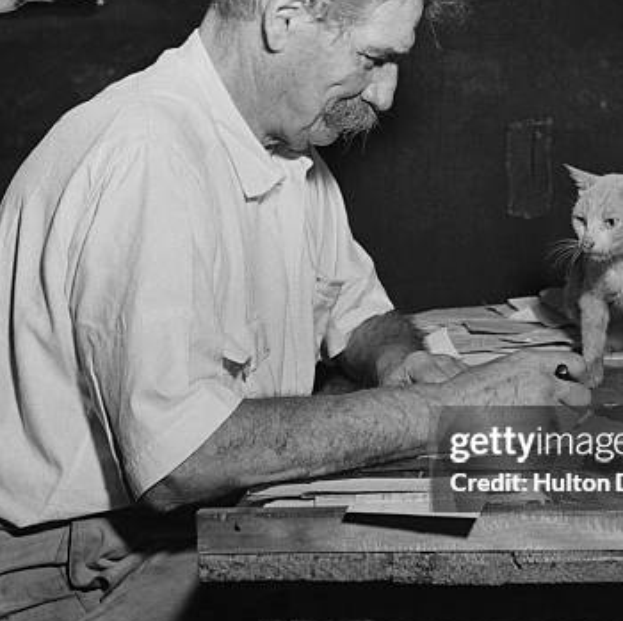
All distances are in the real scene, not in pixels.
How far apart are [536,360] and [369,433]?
15.4 inches

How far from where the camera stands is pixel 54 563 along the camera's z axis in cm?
197

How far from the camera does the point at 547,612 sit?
4.72 feet

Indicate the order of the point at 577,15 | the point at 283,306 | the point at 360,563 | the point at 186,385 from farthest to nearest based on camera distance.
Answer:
the point at 577,15
the point at 283,306
the point at 186,385
the point at 360,563

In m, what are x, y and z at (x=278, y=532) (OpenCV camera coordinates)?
(-0.03, 0.23, 1.46)

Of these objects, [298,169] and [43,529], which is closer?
[43,529]

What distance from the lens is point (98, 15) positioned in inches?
129

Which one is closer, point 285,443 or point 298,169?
point 285,443

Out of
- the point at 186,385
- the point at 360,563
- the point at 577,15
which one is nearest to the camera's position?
the point at 360,563

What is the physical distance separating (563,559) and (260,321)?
38.0 inches

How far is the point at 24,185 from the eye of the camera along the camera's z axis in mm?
2014

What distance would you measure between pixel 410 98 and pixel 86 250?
156cm

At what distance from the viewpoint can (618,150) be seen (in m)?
3.16

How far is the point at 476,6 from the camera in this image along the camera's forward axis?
3.18m

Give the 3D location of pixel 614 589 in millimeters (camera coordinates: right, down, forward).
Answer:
(307, 282, 1426)

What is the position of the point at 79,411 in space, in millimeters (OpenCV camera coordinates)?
(-320, 139, 1946)

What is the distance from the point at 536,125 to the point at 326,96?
114 centimetres

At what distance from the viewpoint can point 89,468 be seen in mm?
1932

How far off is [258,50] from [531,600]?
1017 mm

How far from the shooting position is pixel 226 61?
214 centimetres

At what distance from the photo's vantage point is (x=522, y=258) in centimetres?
327

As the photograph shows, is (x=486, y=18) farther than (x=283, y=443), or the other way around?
(x=486, y=18)

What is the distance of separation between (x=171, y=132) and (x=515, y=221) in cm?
148
